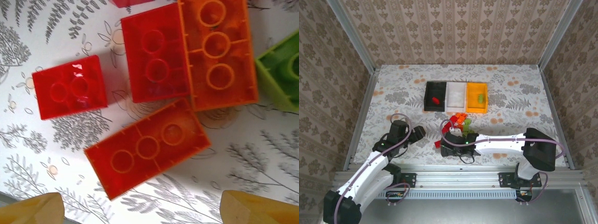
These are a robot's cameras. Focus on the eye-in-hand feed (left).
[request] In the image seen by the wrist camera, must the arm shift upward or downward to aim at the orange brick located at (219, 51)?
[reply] Up.
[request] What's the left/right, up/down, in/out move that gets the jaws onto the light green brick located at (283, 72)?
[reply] Right 7.0 cm / up 5.3 cm / forward 2.9 cm.
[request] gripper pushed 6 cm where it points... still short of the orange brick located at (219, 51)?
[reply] No.
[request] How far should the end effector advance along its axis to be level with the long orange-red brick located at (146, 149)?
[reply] 2.7 cm.
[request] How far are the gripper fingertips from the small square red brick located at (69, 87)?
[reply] 8.1 cm.
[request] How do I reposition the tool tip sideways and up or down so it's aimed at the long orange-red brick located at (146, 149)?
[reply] Right 0.3 cm / up 1.1 cm.
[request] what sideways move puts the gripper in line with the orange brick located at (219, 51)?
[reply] Right 4.0 cm.
